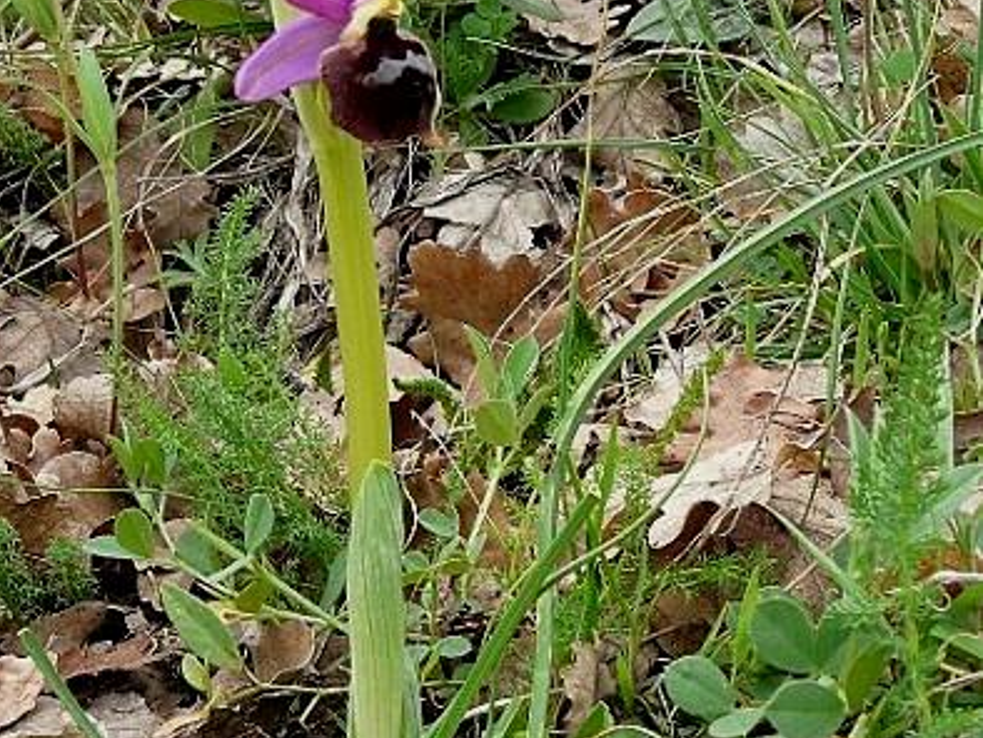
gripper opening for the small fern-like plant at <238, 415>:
3 cm
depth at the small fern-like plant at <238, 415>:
35 cm
